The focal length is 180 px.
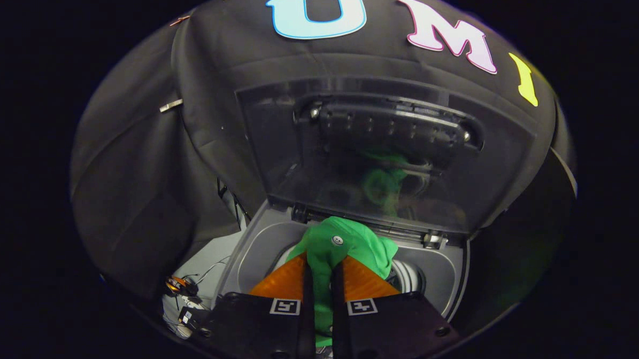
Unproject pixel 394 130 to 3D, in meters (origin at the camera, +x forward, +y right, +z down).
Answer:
(0.145, 0.068, -0.053)

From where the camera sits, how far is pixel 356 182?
0.213 metres

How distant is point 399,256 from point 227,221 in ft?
4.110

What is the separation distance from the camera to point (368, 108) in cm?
14.2

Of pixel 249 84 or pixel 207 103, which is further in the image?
pixel 207 103

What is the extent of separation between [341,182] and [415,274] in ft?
0.731

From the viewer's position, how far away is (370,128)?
153mm

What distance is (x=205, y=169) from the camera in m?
0.828

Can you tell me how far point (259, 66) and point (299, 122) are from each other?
1.515 feet

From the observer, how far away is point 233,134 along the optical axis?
2.206ft

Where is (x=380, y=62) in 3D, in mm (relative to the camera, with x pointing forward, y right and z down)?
(357, 163, -376)

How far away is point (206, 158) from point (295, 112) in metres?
0.798

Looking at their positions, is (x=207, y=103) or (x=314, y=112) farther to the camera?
(x=207, y=103)

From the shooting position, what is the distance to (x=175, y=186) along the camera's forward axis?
695 mm

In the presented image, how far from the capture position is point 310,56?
1.269ft

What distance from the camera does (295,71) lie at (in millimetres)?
431

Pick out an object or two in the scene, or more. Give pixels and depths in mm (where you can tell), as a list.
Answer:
- grey top-loading washing machine [450,270]: 181 mm
- green garment [348,246]
